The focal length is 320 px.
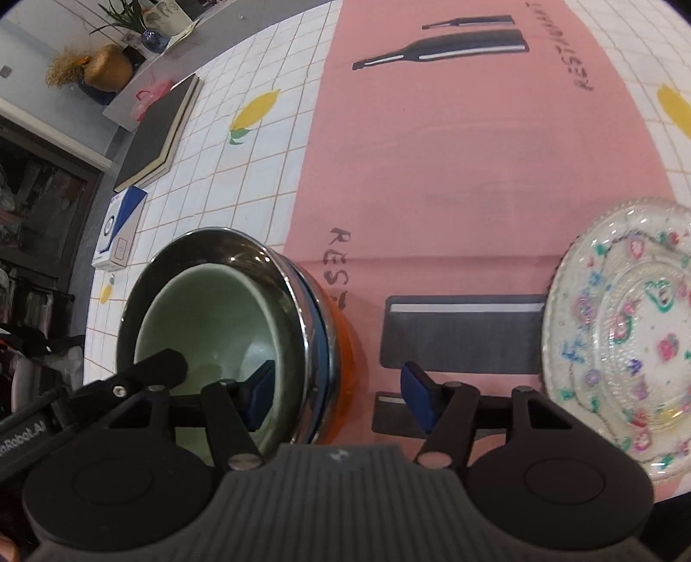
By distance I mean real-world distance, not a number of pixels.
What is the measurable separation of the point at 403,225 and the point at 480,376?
106 mm

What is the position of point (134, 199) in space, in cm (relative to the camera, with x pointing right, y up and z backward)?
(-29.5, 13.1, -38.2)

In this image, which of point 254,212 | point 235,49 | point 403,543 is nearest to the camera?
point 403,543

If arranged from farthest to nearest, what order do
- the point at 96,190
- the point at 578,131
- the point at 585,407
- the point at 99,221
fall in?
the point at 96,190 → the point at 99,221 → the point at 578,131 → the point at 585,407

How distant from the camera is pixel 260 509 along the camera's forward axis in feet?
0.139

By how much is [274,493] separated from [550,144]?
239 mm

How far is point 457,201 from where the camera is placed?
193 mm

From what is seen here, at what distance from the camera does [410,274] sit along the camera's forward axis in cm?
19.6

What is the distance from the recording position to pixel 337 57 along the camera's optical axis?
0.289 metres

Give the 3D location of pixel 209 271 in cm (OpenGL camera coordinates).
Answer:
(-5.4, 0.8, -12.6)

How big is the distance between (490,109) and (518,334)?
6.52 inches

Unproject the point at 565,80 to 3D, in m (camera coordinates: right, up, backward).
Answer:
(0.182, 0.170, -0.170)

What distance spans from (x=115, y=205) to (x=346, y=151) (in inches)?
14.68

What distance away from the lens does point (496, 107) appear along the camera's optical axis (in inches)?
7.64

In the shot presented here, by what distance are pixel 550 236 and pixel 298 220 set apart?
0.180 metres

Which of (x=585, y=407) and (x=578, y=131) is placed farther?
(x=578, y=131)

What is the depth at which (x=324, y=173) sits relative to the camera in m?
0.249

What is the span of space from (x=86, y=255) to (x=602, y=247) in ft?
7.400

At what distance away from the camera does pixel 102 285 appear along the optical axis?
406 mm

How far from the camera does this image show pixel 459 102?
0.687 ft

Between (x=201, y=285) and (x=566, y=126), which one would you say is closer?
(x=201, y=285)

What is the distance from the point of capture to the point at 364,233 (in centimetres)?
21.8

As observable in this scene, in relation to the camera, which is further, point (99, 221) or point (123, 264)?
point (99, 221)
